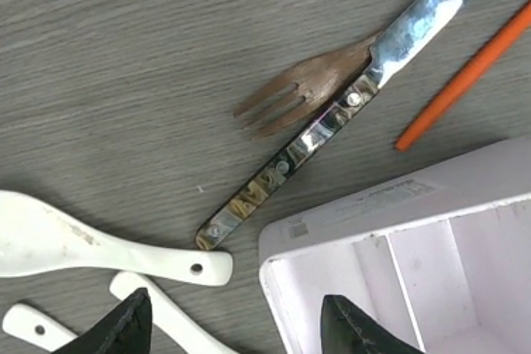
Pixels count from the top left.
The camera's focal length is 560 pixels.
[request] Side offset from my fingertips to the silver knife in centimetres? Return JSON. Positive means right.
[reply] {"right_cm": 7.9}
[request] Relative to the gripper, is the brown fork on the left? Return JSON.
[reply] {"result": false}
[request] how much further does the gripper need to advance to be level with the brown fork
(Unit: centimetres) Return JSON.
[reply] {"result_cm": 14.1}
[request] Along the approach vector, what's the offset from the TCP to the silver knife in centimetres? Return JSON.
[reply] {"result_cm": 15.3}
